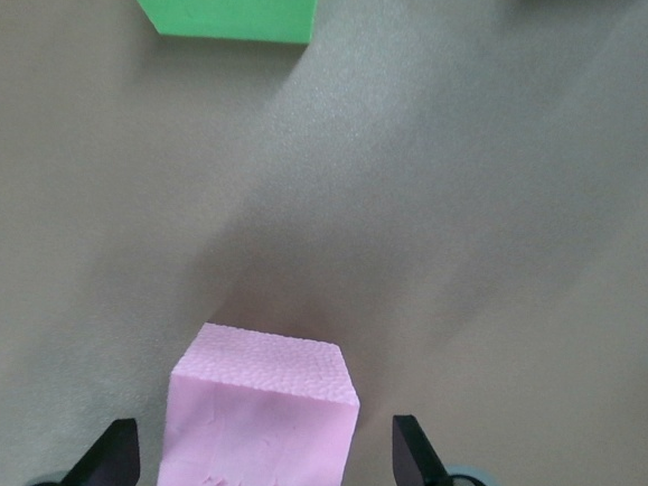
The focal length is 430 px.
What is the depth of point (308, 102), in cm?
17.9
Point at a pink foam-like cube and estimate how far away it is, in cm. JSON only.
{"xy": [263, 405], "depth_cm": 13.5}
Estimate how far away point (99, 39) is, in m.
0.174
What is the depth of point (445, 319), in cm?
19.3
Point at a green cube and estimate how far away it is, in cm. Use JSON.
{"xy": [283, 19], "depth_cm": 15.4}
